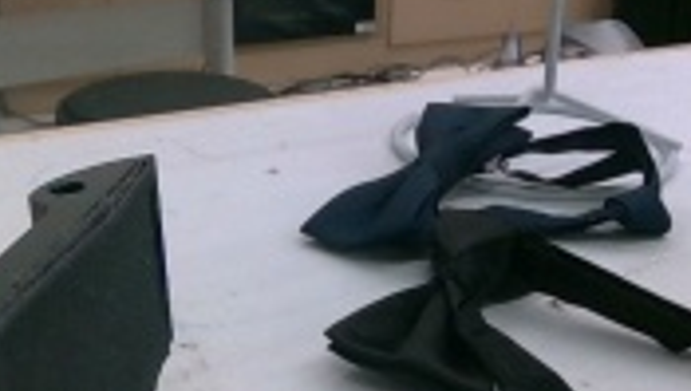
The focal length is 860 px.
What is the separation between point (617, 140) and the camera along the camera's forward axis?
1.162 ft

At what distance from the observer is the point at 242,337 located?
0.824 feet

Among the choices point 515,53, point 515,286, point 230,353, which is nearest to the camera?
point 230,353

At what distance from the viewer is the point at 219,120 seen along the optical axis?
0.445 m

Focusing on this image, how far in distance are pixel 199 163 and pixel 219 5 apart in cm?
172.6

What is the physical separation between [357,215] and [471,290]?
0.223ft

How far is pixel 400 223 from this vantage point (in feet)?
0.976

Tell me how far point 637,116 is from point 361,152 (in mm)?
169

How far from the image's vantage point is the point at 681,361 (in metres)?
0.241

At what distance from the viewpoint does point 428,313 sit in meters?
0.240

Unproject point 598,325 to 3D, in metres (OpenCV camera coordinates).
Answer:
(0.078, 0.040, 0.259)

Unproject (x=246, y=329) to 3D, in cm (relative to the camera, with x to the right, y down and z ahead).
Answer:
(-2.8, 3.9, 25.6)

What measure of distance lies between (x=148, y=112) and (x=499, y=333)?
3.387 ft

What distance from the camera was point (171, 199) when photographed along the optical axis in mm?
348

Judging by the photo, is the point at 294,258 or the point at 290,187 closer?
the point at 294,258

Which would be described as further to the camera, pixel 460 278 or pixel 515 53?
pixel 515 53

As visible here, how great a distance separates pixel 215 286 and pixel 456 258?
78mm

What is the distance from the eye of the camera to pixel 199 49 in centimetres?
212.1

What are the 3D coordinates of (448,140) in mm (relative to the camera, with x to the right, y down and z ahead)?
(43, -23, 350)

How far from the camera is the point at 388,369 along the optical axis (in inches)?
8.76

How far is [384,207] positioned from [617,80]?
0.933 feet

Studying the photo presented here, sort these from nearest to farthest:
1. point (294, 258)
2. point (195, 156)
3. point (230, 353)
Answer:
point (230, 353) < point (294, 258) < point (195, 156)
